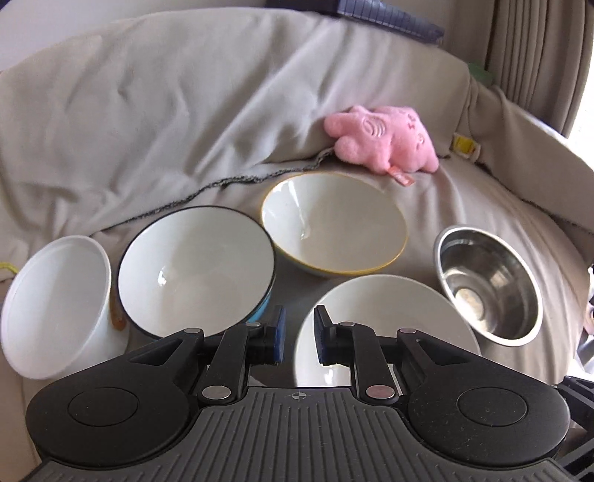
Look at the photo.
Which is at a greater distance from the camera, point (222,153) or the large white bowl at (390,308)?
point (222,153)
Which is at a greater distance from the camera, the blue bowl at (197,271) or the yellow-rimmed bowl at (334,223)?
yellow-rimmed bowl
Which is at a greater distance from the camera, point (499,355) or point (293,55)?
point (293,55)
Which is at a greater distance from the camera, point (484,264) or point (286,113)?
point (286,113)
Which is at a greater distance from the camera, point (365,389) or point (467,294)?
point (467,294)
